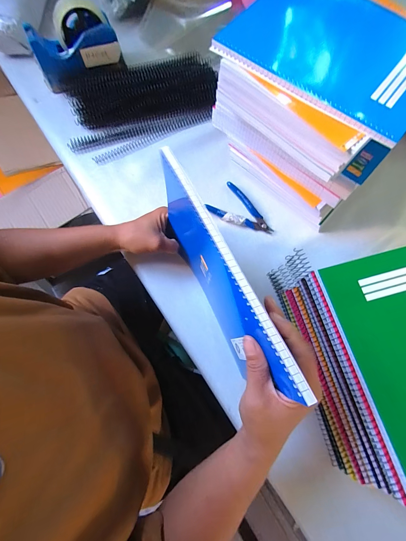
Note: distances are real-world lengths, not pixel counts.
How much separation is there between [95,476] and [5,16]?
763 millimetres

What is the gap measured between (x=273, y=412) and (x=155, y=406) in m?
0.269

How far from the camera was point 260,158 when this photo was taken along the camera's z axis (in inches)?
16.05

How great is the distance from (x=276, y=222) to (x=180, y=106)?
11.84 inches

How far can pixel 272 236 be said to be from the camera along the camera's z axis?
42.7cm

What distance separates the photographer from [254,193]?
0.454 m

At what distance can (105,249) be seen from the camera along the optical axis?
35.6 cm

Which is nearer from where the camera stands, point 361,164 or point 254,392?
point 254,392

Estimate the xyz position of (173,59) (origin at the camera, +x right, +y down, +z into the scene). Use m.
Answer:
(-0.061, -0.441, 0.507)

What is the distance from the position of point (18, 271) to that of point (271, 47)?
509mm

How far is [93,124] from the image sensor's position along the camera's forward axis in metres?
0.469

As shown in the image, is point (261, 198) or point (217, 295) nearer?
point (217, 295)

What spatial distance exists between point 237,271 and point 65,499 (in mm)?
218

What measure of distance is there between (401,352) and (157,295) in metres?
0.340

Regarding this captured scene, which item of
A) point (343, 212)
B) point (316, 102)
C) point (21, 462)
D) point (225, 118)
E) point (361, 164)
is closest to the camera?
point (21, 462)

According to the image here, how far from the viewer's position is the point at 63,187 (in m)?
0.588

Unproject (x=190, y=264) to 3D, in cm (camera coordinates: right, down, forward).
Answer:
(-1.9, -1.0, 38.8)

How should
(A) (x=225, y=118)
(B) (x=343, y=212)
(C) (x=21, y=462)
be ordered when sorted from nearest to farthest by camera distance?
(C) (x=21, y=462) → (A) (x=225, y=118) → (B) (x=343, y=212)

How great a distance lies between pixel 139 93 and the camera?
456 mm

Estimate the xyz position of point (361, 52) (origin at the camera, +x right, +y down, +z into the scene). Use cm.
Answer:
(24.0, -33.1, 36.8)

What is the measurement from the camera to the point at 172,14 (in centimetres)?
56.1

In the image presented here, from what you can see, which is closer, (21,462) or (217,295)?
(21,462)

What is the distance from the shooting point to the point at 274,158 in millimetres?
386
